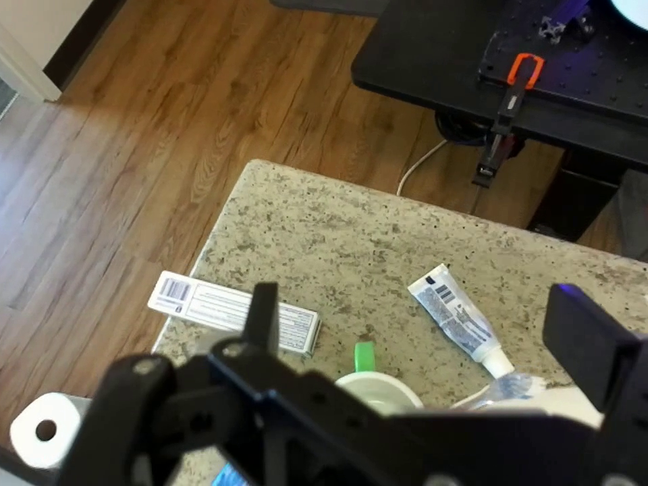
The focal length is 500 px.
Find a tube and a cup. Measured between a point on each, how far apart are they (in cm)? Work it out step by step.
Tube: at (459, 318), depth ≈ 39.7 cm
Cup: at (378, 389), depth ≈ 30.5 cm
Offset across the image ≈ 8.2 cm
Depth offset = 39.7 − 30.5 = 9.2 cm
Total distance = √(offset across the image² + depth offset²) = √(8.2² + 9.2²) = 12.3 cm
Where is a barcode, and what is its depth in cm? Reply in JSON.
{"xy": [444, 292], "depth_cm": 40.8}
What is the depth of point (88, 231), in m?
1.47
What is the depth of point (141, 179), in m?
1.52
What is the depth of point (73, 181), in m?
1.55
